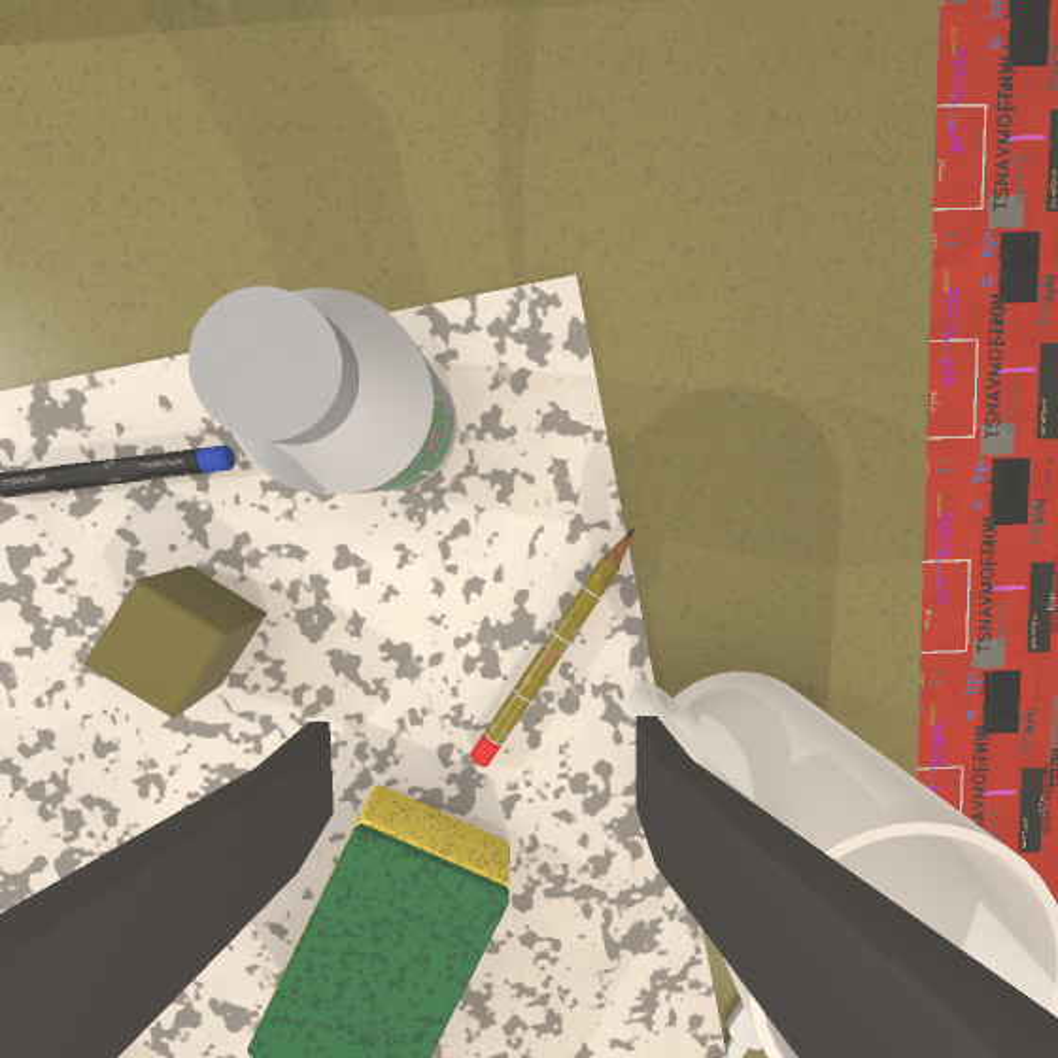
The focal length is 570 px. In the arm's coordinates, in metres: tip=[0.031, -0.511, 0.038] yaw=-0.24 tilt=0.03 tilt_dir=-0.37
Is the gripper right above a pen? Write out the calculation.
Pen: pixel (550, 654)
Going straight down, the gripper lands at: (498, 618)
Error right in the picture ≈ 0.021 m
Error up in the picture ≈ -0.013 m
Picture right, in the arm's axes = (cos(yaw), sin(yaw)) = (cos(-0.24), sin(-0.24)) = (0.971, -0.238)
Picture up, in the arm's axes = (-sin(yaw), cos(yaw)) = (0.238, 0.971)
Move = error right · picture right + error up · picture up = 0.021 · (0.971, -0.238) + (-0.013) · (0.238, 0.971) = (0.017, -0.018) m
New position = tip + move = (0.031, -0.511) + (0.017, -0.018) = (0.048, -0.529) m
Distance to move = √(0.017² + (-0.018)²) = 0.025 m
Lined up (within 0.02 m)? 0.025 ≥ 0.02, so no
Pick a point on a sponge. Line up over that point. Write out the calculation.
Sponge: pixel (390, 938)
Going straight down, the gripper lands at: (498, 618)
Error right in the picture ≈ -0.042 m
Error up in the picture ≈ -0.112 m
Picture right, in the arm's axes = (cos(yaw), sin(yaw)) = (cos(-0.24), sin(-0.24)) = (0.971, -0.238)
Picture up, in the arm's axes = (-sin(yaw), cos(yaw)) = (0.238, 0.971)
Move = error right · picture right + error up · picture up = -0.042 · (0.971, -0.238) + (-0.112) · (0.238, 0.971) = (-0.067, -0.099) m
New position = tip + move = (0.031, -0.511) + (-0.067, -0.099) = (-0.036, -0.610) m
Distance to move = √((-0.067)² + (-0.099)²) = 0.120 m
Lined up already (within 0.02 m)? 0.120 ≥ 0.02, so no
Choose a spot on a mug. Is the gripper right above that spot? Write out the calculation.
Mug: pixel (858, 811)
Going straight down, the gripper lands at: (498, 618)
Error right in the picture ≈ 0.092 m
Error up in the picture ≈ -0.027 m
Picture right, in the arm's axes = (cos(yaw), sin(yaw)) = (cos(-0.24), sin(-0.24)) = (0.971, -0.238)
Picture up, in the arm's axes = (-sin(yaw), cos(yaw)) = (0.238, 0.971)
Move = error right · picture right + error up · picture up = 0.092 · (0.971, -0.238) + (-0.027) · (0.238, 0.971) = (0.083, -0.048) m
New position = tip + move = (0.031, -0.511) + (0.083, -0.048) = (0.114, -0.559) m
Distance to move = √(0.083² + (-0.048)²) = 0.096 m
Lined up (within 0.02 m)? 0.096 ≥ 0.02, so no
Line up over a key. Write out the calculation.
Key: pixel (741, 1034)
Going straight down, the gripper lands at: (498, 618)
Error right in the picture ≈ 0.105 m
Error up in the picture ≈ -0.192 m
Picture right, in the arm's axes = (cos(yaw), sin(yaw)) = (cos(-0.24), sin(-0.24)) = (0.971, -0.238)
Picture up, in the arm's axes = (-sin(yaw), cos(yaw)) = (0.238, 0.971)
Move = error right · picture right + error up · picture up = 0.105 · (0.971, -0.238) + (-0.192) · (0.238, 0.971) = (0.056, -0.211) m
New position = tip + move = (0.031, -0.511) + (0.056, -0.211) = (0.087, -0.722) m
Distance to move = √(0.056² + (-0.211)²) = 0.218 m
Lined up already (within 0.02 m)? 0.218 ≥ 0.02, so no
